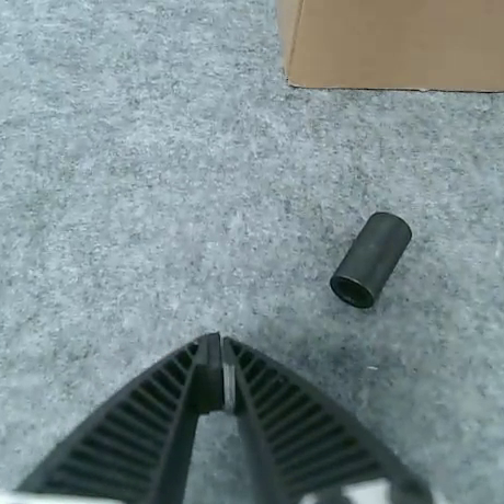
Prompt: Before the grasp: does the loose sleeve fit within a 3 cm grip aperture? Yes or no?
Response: yes

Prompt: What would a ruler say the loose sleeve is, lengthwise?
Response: close to 3.8 cm

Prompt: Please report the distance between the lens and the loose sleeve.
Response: The camera is 17.8 cm from the loose sleeve.

